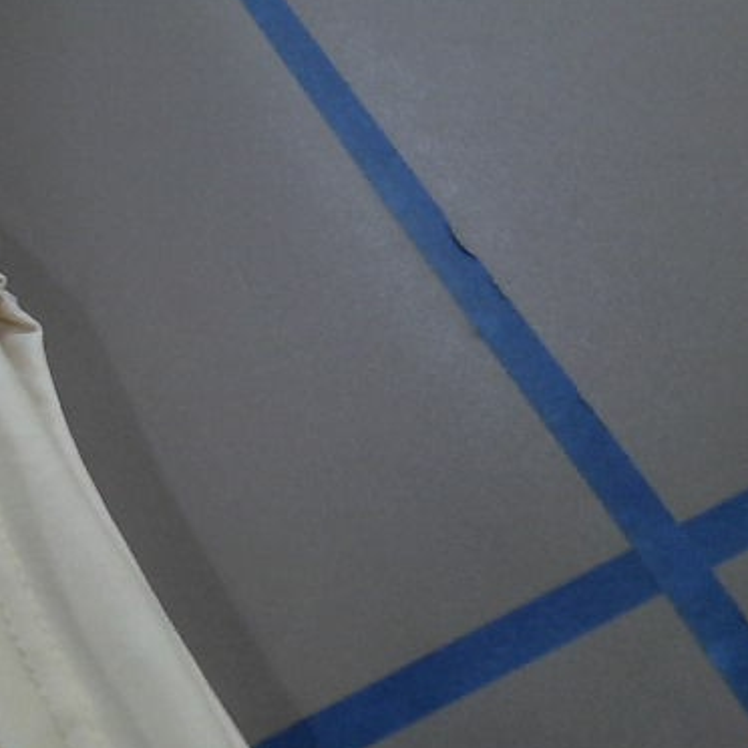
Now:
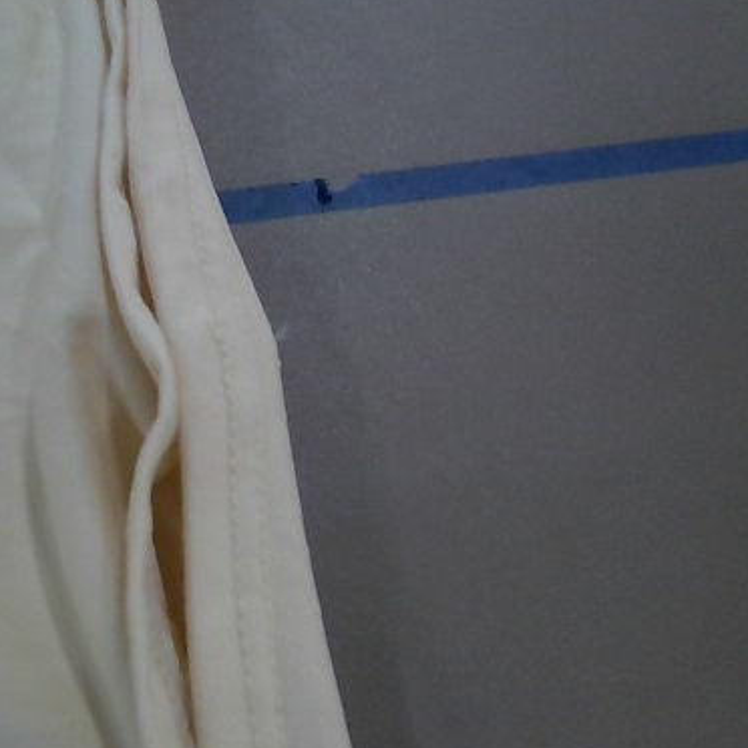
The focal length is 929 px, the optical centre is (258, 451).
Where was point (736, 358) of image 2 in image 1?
out of view
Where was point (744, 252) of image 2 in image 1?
out of view
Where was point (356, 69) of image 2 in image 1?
out of view
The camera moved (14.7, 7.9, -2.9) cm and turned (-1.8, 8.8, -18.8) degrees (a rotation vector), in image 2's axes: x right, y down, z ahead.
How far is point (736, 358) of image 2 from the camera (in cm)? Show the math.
In image 1: out of view, so can't triangulate
Depth by eye: about 22.8 cm
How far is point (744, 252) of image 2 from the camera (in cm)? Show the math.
In image 1: out of view, so can't triangulate
Depth by eye: about 24.0 cm
